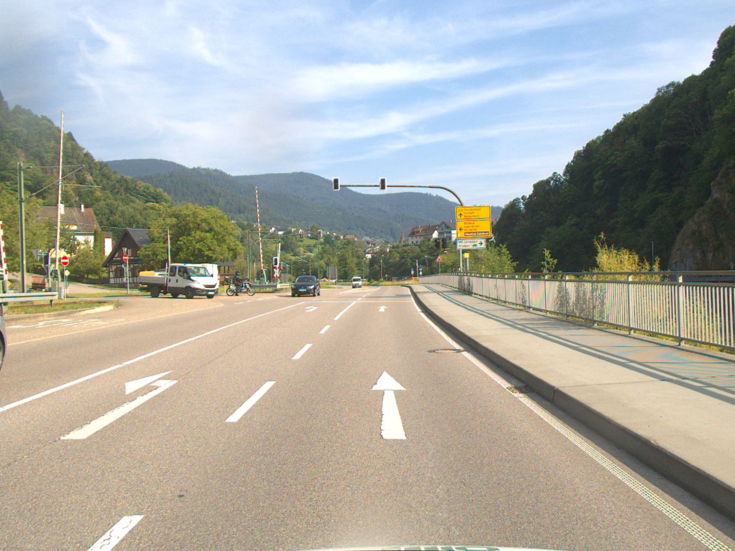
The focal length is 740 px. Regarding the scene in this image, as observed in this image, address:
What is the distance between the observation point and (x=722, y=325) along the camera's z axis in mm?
10918

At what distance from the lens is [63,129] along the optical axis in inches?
1935

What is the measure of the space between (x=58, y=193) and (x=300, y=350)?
38.4 m

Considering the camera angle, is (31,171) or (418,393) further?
(31,171)

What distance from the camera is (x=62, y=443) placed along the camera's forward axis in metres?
6.89

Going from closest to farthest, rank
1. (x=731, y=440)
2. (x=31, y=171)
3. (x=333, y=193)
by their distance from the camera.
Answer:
(x=731, y=440), (x=31, y=171), (x=333, y=193)

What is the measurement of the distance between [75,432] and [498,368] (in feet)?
23.5

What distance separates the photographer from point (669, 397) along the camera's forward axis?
25.9 feet

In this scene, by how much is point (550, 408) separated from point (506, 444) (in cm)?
186

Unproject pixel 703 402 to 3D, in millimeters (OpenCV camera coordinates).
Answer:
(3470, 1245, 7524)

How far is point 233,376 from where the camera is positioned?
450 inches

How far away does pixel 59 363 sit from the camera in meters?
13.5

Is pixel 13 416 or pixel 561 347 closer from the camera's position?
pixel 13 416

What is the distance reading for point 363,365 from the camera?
42.4 ft

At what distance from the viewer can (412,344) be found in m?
16.9

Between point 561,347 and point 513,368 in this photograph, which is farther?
point 561,347

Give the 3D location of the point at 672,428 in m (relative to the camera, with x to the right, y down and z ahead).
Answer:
(2.71, 1.30, 6.50)

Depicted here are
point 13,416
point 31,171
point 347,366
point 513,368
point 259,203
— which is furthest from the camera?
point 259,203

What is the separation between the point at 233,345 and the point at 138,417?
8707 mm

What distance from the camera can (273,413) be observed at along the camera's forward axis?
27.6 ft

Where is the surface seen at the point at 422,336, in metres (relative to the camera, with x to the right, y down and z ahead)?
(1.43, 1.51, 19.30)

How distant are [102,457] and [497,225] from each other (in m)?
41.6

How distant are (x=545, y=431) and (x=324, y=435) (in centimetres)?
221
